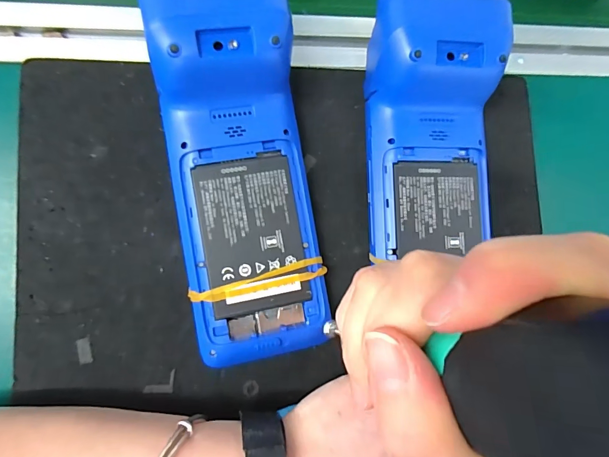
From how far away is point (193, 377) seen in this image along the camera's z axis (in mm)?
228

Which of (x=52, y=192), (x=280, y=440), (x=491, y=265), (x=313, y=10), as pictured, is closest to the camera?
(x=491, y=265)

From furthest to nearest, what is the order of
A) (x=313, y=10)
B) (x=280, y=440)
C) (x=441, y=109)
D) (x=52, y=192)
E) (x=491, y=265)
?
(x=313, y=10), (x=441, y=109), (x=52, y=192), (x=280, y=440), (x=491, y=265)

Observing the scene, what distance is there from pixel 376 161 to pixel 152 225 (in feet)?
0.489

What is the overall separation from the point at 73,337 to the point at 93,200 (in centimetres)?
8.2

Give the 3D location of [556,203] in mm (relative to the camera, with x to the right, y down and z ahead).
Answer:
(253, -26, 397)

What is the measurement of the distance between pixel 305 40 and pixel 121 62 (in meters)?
0.128

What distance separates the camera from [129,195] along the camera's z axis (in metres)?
0.220

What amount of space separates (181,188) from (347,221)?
0.109 m

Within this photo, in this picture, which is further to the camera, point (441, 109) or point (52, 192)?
point (441, 109)

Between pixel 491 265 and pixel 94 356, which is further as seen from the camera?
pixel 94 356

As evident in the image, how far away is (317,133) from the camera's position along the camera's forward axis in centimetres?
25.4

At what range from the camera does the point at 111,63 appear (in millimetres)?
226

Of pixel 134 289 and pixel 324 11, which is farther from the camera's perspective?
pixel 324 11

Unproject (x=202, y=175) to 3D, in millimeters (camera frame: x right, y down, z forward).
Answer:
(-61, -32, 215)

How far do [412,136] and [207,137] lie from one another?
13.0 centimetres

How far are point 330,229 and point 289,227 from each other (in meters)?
0.036

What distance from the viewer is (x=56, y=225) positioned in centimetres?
21.5

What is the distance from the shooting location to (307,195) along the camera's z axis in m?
0.233

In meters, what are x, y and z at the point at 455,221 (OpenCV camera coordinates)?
(0.096, -0.005, 0.249)

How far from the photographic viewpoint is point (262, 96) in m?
0.217

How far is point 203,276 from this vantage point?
0.216 metres

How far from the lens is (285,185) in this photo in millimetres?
225
